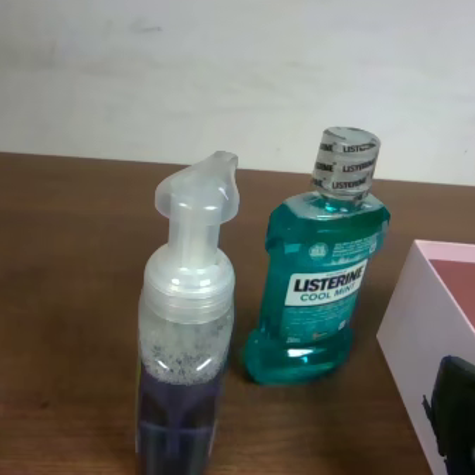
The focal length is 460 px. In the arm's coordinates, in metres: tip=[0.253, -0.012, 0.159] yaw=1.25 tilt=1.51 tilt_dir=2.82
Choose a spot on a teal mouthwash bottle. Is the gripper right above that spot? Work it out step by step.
Teal mouthwash bottle: at (319, 285)
Where the gripper would land: below the picture
Error right in the picture ≈ 0.068 m
Error up in the picture ≈ 0.149 m
Picture right, in the arm's axes = (cos(yaw), sin(yaw)) = (cos(1.25), sin(1.25)) = (0.315, 0.949)
Picture up, in the arm's axes = (-sin(yaw), cos(yaw)) = (-0.949, 0.315)
Move = error right * picture right + error up * picture up = 0.068 * (0.315, 0.949) + 0.149 * (-0.949, 0.315) = (-0.120, 0.111) m
Target = tip + move = (0.253, -0.012) + (-0.120, 0.111) = (0.133, 0.099) m
Distance to move = sqrt((-0.120)^2 + 0.111^2) = 0.163 m
Lined up (within 0.02 m)? 0.163 >= 0.02, so no
